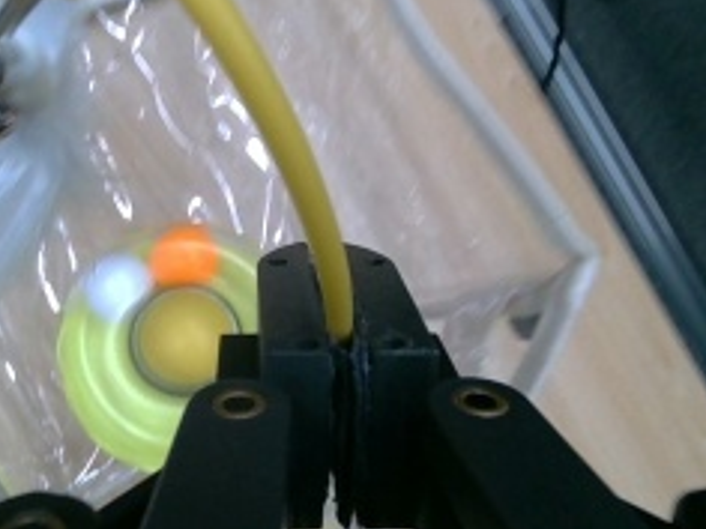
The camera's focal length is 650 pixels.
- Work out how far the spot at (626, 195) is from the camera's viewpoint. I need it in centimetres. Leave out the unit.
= 129
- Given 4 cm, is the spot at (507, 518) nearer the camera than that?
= No.
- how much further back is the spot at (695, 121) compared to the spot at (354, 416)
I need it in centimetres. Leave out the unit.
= 129
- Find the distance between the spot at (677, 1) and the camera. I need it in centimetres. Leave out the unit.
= 140
